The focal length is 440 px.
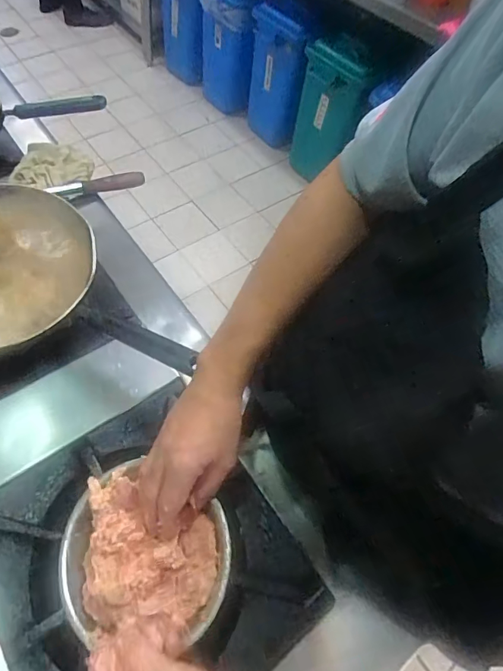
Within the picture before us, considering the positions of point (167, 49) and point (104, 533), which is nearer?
point (104, 533)

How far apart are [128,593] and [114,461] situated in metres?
0.144

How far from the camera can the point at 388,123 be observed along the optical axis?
1.109 ft

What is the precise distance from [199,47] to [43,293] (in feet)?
6.052

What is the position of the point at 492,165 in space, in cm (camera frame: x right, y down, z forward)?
(12.9, -9.4, 25.2)

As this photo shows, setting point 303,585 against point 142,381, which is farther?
point 142,381

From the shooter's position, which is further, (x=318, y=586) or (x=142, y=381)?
(x=142, y=381)

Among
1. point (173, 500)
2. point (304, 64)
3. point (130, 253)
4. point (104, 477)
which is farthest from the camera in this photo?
point (304, 64)

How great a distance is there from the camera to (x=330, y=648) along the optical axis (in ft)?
1.632

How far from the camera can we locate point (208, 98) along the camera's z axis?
2033mm

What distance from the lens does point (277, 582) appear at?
51.4 centimetres

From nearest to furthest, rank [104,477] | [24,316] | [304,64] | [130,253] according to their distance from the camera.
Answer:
1. [104,477]
2. [24,316]
3. [130,253]
4. [304,64]

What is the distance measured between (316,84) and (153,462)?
1.601 meters

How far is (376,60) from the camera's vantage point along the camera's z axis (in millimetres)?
1504

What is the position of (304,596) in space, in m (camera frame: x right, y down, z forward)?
(0.050, 0.270, 0.514)

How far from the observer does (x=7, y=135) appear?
77.7 cm

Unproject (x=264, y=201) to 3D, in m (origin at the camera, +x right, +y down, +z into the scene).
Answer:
(0.047, -0.595, 1.906)

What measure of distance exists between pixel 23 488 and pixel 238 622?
0.273 metres

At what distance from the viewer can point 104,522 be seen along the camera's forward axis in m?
0.463

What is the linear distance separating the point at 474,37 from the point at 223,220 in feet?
5.111

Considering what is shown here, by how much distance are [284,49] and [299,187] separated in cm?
59.6

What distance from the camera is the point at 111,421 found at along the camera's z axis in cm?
57.0

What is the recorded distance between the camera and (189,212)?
1768mm
